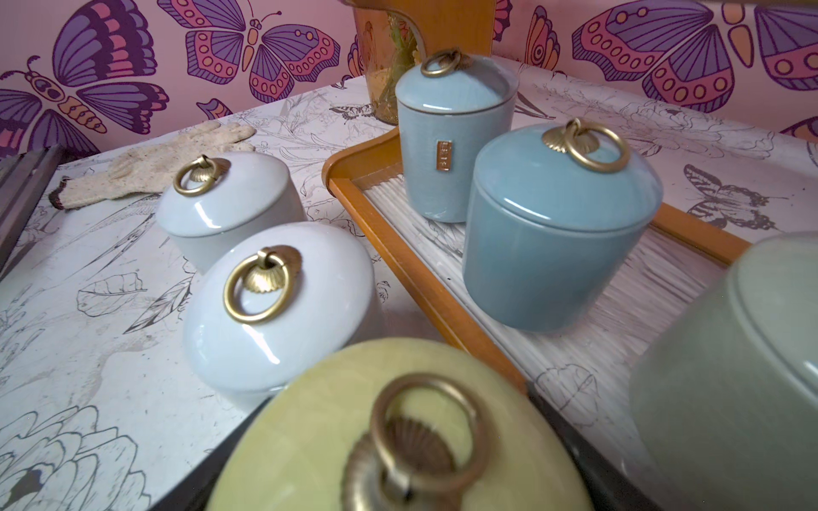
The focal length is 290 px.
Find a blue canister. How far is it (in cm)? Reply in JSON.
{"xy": [566, 196], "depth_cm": 10.9}
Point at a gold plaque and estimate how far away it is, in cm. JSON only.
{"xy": [444, 144], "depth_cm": 18.1}
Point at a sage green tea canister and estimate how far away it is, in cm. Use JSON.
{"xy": [725, 378], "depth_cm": 8.3}
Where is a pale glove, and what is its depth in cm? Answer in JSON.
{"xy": [143, 169], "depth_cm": 34.1}
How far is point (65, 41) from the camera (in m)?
0.392
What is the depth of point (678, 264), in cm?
19.8
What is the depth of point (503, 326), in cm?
17.9
